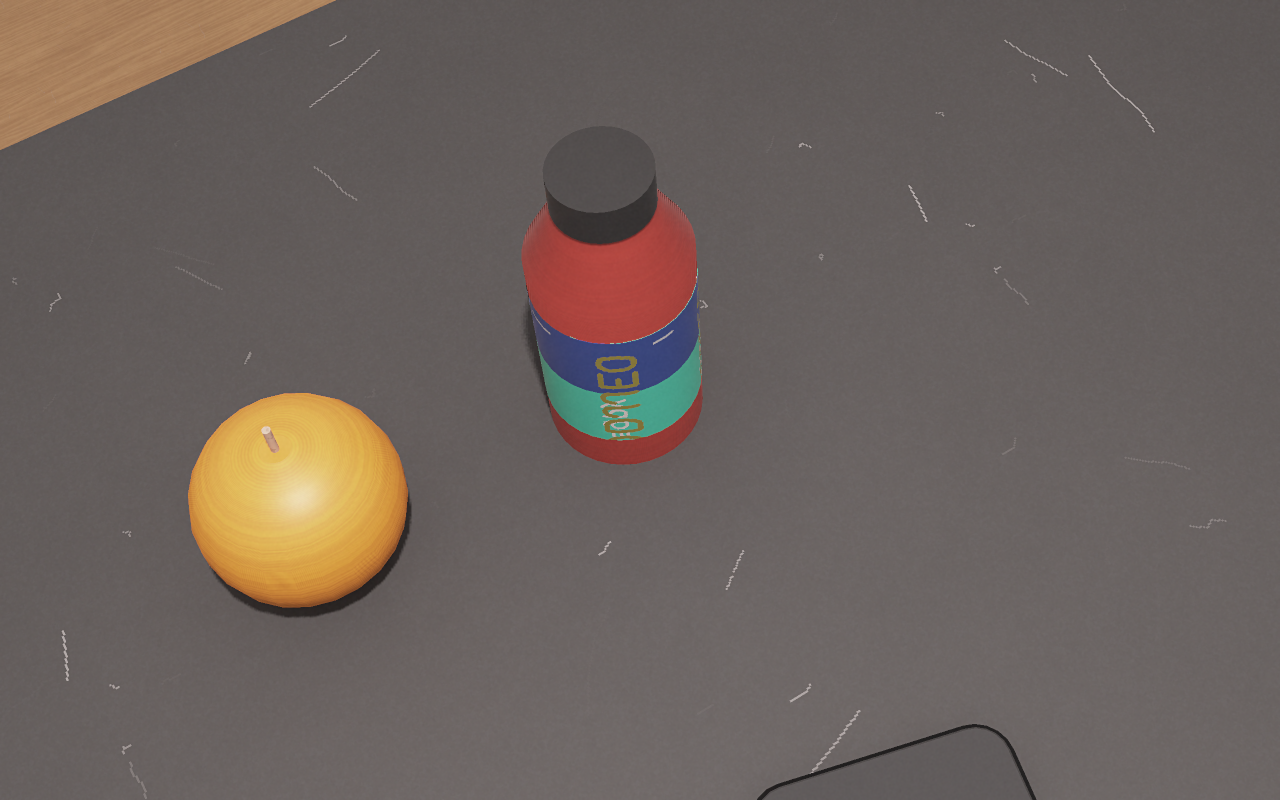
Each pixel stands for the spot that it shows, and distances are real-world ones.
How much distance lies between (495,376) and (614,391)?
0.229 feet

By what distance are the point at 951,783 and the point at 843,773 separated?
2.9cm

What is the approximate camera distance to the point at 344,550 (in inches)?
17.75

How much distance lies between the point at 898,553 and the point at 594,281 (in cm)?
12.9

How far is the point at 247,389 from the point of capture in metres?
0.53

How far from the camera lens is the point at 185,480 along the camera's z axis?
51.4cm

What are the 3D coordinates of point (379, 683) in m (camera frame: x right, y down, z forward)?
(-0.076, 0.083, 0.472)

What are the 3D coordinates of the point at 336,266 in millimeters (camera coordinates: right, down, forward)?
(-105, -46, 557)

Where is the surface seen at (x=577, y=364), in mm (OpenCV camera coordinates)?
(-18, -10, 464)

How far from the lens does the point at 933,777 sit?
43.9 cm

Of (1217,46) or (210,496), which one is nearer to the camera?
(210,496)

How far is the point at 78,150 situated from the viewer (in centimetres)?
59.3

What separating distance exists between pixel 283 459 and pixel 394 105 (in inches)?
7.68

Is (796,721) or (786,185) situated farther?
(786,185)

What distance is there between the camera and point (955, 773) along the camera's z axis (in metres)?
0.44

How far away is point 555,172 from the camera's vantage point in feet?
1.40

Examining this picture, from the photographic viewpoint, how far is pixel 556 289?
1.451 ft

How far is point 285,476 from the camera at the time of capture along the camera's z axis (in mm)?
446

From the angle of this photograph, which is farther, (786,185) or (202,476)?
(786,185)

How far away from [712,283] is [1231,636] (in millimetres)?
198

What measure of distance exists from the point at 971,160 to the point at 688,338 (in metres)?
0.15
